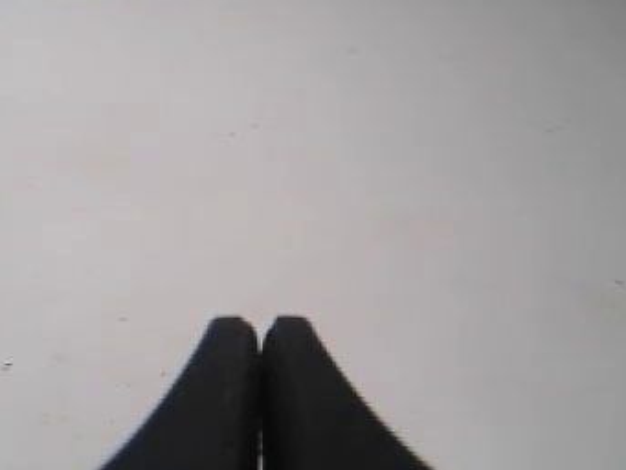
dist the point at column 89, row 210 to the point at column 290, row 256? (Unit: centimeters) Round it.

~11 centimeters

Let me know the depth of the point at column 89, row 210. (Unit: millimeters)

About 448 millimeters from the camera.

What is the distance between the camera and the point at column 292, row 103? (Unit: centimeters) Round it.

53 centimeters from the camera.

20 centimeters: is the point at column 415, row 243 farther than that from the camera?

Yes

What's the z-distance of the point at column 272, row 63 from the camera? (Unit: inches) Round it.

The point at column 272, row 63 sits about 22 inches away.

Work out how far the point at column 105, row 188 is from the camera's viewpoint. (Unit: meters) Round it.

Close to 0.46 meters.

